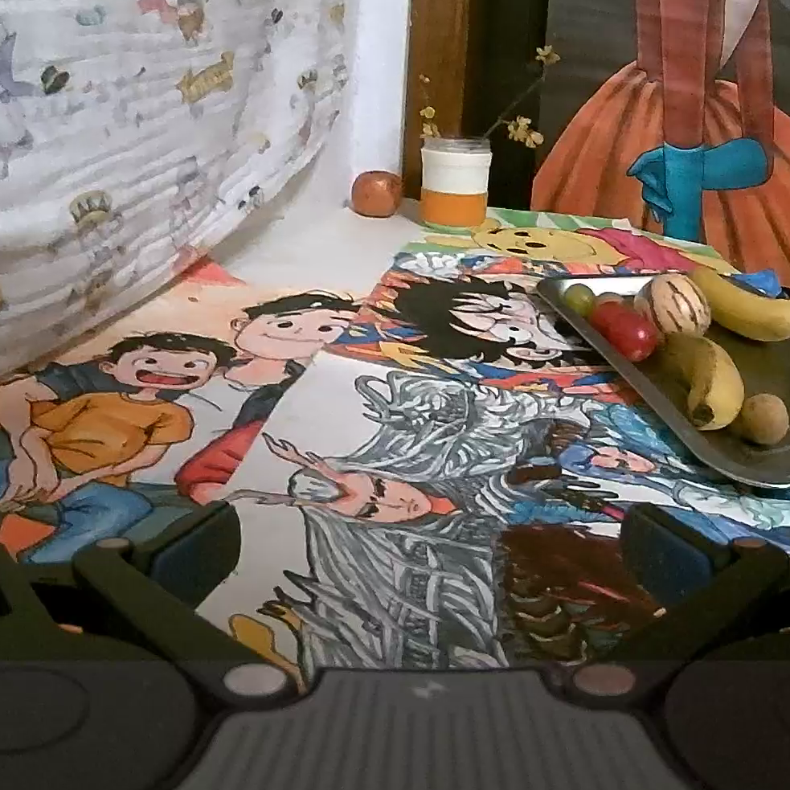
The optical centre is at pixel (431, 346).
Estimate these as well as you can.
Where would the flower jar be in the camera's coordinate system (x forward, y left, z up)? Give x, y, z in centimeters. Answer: (66.5, -2.8, 20.4)
